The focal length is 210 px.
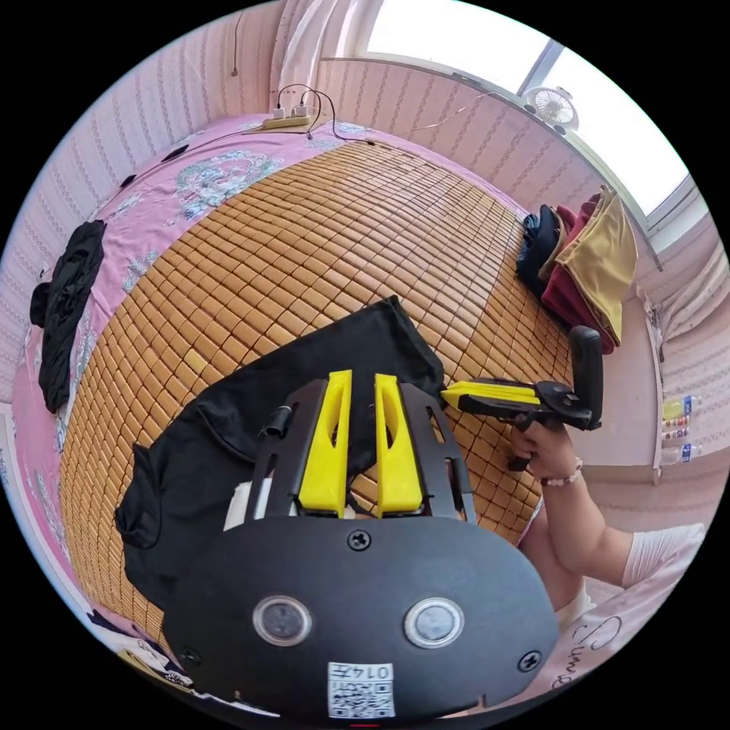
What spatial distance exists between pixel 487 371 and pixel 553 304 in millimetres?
237

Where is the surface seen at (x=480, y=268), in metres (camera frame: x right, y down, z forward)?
(0.230, -0.210, 0.369)

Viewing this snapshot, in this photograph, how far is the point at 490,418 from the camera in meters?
0.295

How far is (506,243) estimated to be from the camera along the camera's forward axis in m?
0.418

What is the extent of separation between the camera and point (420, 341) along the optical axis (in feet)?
0.971

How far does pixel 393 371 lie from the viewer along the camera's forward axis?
28.4 cm

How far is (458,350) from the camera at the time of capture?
0.312m

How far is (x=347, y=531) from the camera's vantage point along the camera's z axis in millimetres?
47

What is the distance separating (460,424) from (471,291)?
237mm

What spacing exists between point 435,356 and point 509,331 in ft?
0.603

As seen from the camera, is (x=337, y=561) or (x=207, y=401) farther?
(x=207, y=401)

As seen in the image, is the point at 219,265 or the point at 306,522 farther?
the point at 219,265

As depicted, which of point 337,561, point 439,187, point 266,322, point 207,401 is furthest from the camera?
point 439,187

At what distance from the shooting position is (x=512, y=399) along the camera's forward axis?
0.694ft

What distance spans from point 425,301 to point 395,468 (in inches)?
11.98

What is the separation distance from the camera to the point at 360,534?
0.048 m

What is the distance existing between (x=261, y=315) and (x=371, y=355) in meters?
0.165

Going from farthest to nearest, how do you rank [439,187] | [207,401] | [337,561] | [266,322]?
1. [439,187]
2. [266,322]
3. [207,401]
4. [337,561]

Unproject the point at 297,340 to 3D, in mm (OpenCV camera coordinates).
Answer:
(-92, -42, 269)

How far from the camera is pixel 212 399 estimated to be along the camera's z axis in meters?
0.230

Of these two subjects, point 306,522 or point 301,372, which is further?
point 301,372

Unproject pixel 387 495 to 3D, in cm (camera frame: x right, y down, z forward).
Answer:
(0.6, 3.9, 6.2)

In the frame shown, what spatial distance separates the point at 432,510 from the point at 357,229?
418 mm
